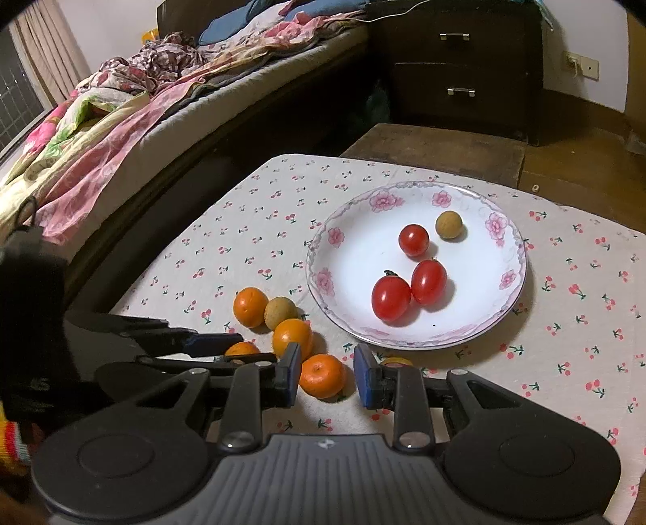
Q: What's the camera depth reading for pixel (569, 218)? (in centimetres)
A: 23.3
Q: Please tell me the depth of pixel (129, 85) as seen from the camera. (in centimetres)
A: 45.3
Q: What's the z-distance of pixel (440, 196) from the camera? (in centimetres)
A: 27.9
Q: Which is the far one, pixel (497, 296) or pixel (106, 203)?
A: pixel (106, 203)
Q: What's the depth to pixel (470, 387)? (in centimetres)
A: 8.0
